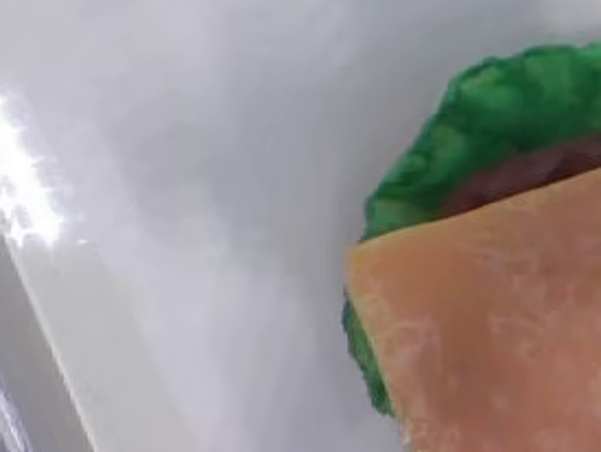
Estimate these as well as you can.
[request] The spot at pixel <112, 254> — depth?
[reply] Approximately 0.282m.
[request] Estimate the camera's range to the spot at pixel <422, 337>.
[reply] Approximately 0.239m.
[request] I'd like to know how much farther the spot at pixel <44, 409> is than the spot at pixel <595, 186> from where the camera is.
[reply] Approximately 0.056m.
[request] i need the depth for the spot at pixel <86, 99>
[reply] Approximately 0.273m.
[request] What's the range from the camera to the spot at pixel <289, 230>?
[reply] Approximately 0.283m.
[request] Checking: how far is the spot at pixel <324, 99> from my camera right now?
[reply] Approximately 0.276m.
[request] The spot at pixel <595, 186> from the spot at pixel <86, 99>, distance?
[reply] Approximately 0.127m.
[request] Compute the norm of the vector from the spot at pixel <324, 99> to the spot at pixel <289, 230>.
[reply] Approximately 0.036m.
